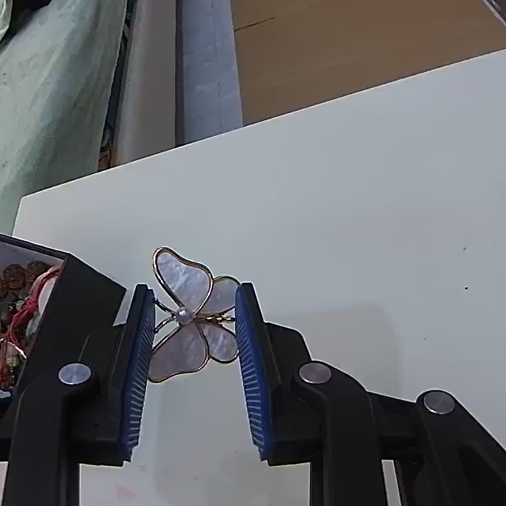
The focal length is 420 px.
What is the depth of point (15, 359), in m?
0.235
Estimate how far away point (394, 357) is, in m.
0.176
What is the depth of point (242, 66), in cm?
102.8
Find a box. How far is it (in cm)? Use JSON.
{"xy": [83, 303], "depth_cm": 23.6}
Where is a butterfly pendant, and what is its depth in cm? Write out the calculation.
Pixel: (203, 300)
Opposite edges: (192, 372), (197, 263)
Size in the image = sqrt((197 - 192)^2 + (372 - 263)^2) = 109 px
Real size: about 3.7 cm
Distance from the camera = focal length * real size / size in the image = 420 * 3.7 / 109 = 14.3 cm
